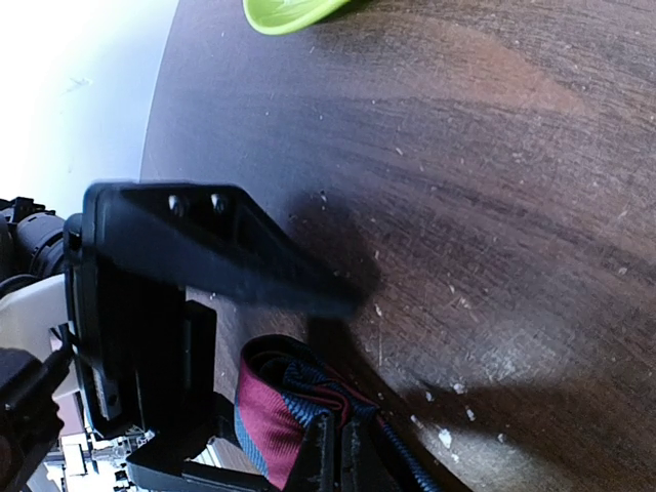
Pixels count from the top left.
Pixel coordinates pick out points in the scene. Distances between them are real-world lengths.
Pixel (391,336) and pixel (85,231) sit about 9.9 cm from each other.
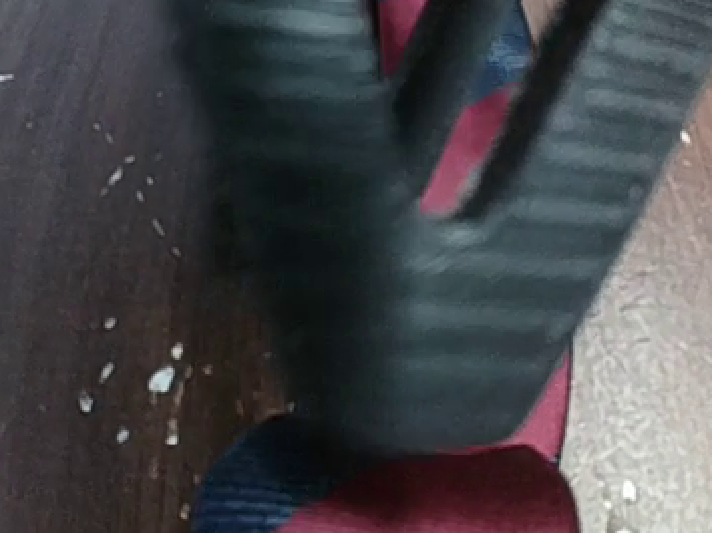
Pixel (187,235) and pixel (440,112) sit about 6.3 cm from each other.
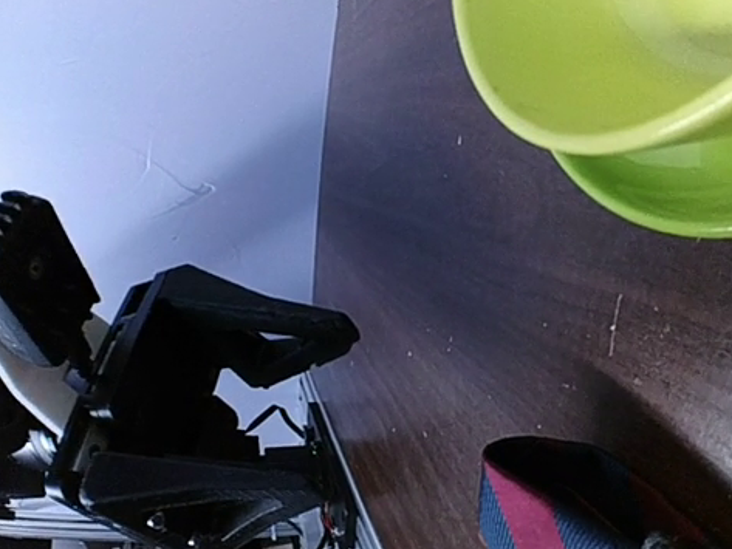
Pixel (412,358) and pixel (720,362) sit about 20.6 cm from each other.
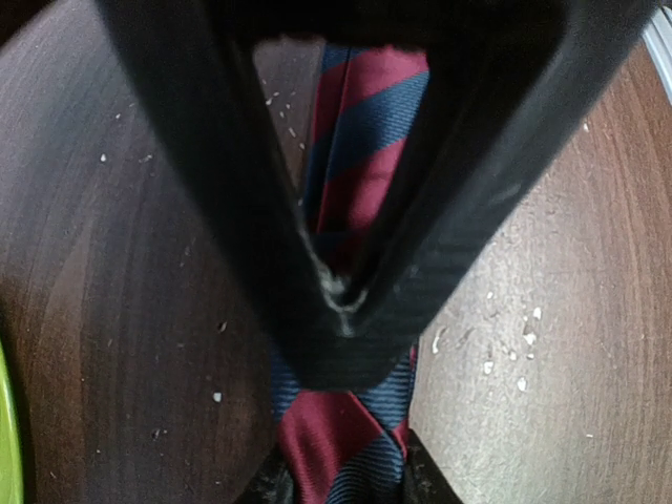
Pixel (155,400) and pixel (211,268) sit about 4.9 cm from each other.
